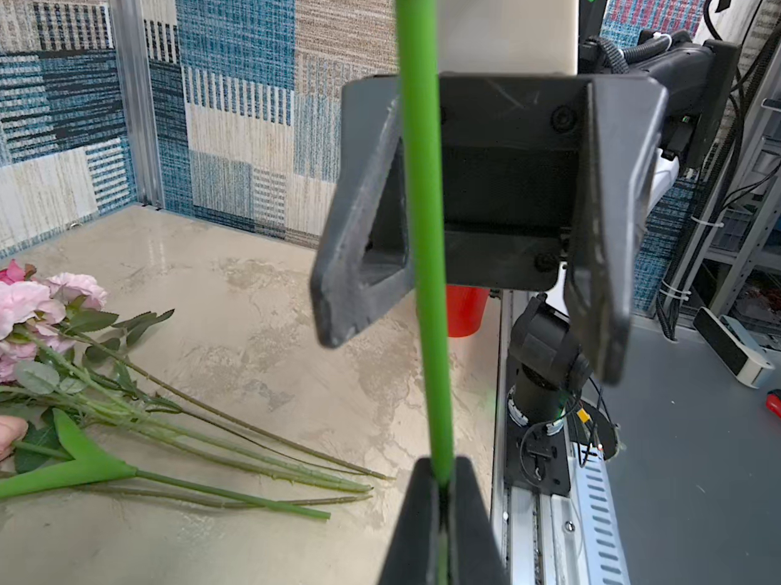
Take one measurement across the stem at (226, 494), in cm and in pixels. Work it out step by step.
True size ≈ 17.7 cm
Edges: (136, 474), (328, 517)
Apparent size = sqrt((328 - 136)^2 + (517 - 474)^2) = 197 px
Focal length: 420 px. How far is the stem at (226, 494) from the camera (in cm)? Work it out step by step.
Distance = focal length * true size / apparent size = 420 * 17.7 / 197 = 37.7 cm
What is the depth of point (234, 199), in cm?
84.4
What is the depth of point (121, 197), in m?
0.811
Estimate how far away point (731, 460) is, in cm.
52.6
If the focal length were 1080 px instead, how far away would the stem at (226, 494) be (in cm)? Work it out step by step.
Distance = focal length * true size / apparent size = 1080 * 17.7 / 197 = 97.0 cm
